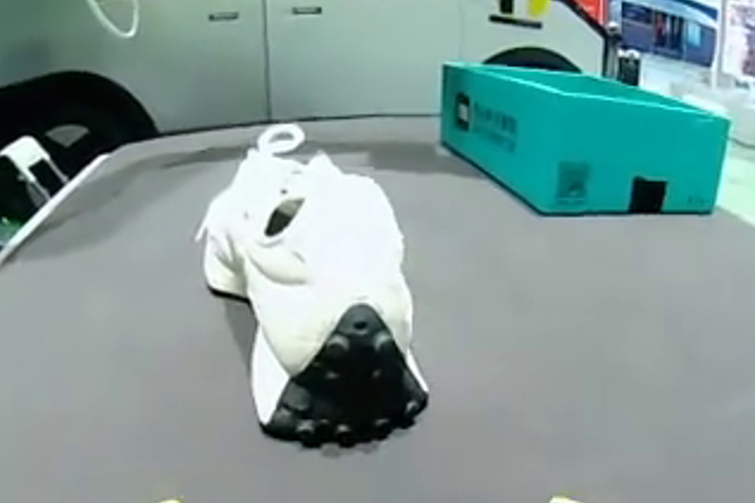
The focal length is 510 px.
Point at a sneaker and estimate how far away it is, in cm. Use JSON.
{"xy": [313, 292], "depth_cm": 22.5}
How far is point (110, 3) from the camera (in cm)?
199.6
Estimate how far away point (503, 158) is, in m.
0.595
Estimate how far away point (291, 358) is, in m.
0.235
